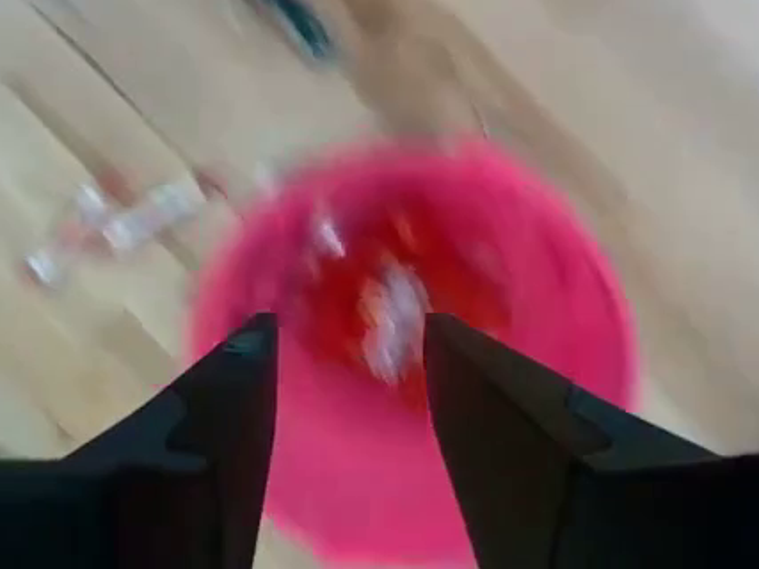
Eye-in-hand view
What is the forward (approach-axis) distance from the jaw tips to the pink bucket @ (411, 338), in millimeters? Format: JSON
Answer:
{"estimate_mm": 146}
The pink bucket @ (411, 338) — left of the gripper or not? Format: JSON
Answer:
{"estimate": false}
